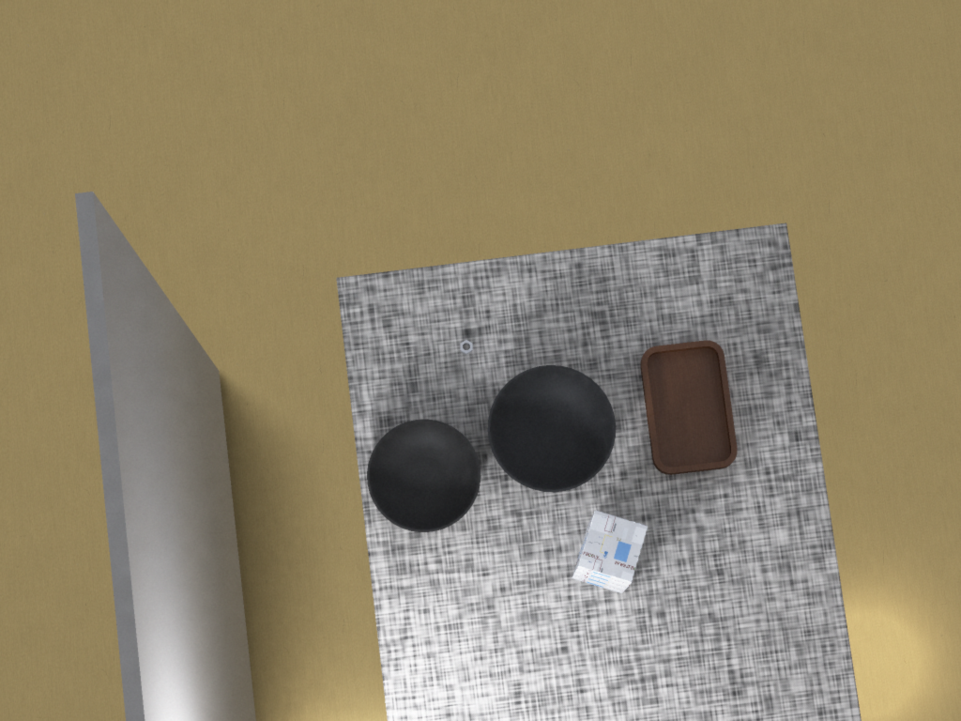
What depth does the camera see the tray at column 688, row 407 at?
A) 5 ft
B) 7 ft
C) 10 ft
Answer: C
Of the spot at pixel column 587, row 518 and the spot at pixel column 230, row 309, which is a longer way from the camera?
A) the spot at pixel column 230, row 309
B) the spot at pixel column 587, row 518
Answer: A
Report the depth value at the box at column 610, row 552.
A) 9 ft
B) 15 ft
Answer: A
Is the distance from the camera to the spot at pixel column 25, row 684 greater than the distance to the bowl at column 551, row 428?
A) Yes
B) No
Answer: A
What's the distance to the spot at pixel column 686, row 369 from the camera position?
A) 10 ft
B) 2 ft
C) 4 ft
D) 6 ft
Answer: A
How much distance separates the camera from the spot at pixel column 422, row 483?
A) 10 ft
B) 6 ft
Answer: A
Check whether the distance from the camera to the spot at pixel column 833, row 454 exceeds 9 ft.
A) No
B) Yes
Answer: B
